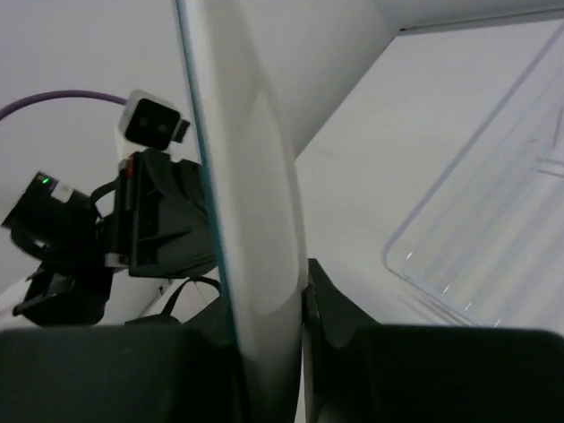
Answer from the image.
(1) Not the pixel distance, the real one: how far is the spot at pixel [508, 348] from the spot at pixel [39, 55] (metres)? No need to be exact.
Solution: ~0.75 metres
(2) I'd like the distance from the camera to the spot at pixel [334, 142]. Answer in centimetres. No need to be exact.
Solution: ~70 centimetres
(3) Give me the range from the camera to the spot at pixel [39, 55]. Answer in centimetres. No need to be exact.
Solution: ~59 centimetres
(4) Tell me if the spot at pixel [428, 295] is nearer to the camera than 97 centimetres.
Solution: yes
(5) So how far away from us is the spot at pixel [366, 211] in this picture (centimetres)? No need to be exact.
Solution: ~53 centimetres
